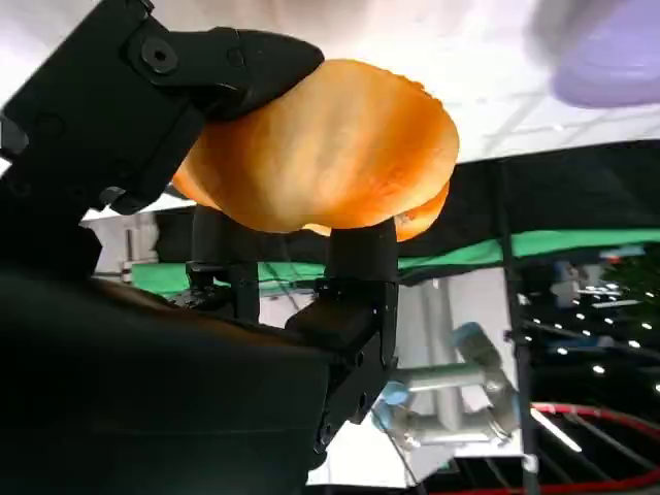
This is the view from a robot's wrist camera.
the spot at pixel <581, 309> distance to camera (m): 4.70
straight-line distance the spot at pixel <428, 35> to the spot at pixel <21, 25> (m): 0.18
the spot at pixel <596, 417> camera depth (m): 4.34
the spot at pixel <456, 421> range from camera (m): 1.56
